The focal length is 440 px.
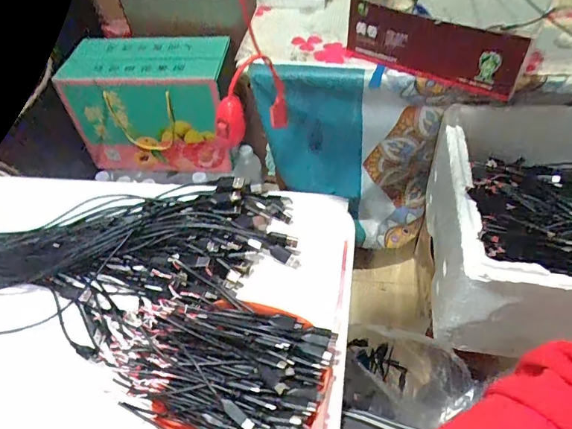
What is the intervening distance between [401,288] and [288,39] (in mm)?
615

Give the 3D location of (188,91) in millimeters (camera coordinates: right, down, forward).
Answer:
(-177, -224, 798)

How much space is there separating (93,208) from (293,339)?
303mm

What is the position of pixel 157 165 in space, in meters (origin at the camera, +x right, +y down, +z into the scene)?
(-0.285, -0.108, 0.974)

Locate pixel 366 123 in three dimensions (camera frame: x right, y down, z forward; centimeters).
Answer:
(13.8, -15.7, 75.9)

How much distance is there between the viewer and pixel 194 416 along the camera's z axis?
349 millimetres

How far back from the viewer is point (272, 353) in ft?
1.205

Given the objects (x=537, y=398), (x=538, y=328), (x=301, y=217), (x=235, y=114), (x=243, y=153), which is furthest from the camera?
(x=243, y=153)

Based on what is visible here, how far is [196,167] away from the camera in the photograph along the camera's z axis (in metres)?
0.970

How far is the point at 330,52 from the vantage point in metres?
0.695

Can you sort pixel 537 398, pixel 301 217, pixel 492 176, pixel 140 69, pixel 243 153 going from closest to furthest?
pixel 537 398
pixel 301 217
pixel 492 176
pixel 140 69
pixel 243 153

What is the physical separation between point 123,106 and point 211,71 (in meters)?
0.192

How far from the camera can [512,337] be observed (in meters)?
0.623

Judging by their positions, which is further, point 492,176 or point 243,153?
point 243,153

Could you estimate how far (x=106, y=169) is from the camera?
0.979m

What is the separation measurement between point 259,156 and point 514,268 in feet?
2.134

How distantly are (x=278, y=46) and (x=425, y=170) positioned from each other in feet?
1.187

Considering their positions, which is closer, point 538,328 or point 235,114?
point 235,114

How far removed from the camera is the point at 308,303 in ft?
1.505

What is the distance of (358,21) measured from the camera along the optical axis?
639mm

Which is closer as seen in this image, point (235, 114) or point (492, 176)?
point (235, 114)

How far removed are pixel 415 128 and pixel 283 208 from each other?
36.3 cm

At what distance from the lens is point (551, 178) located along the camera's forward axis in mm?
634
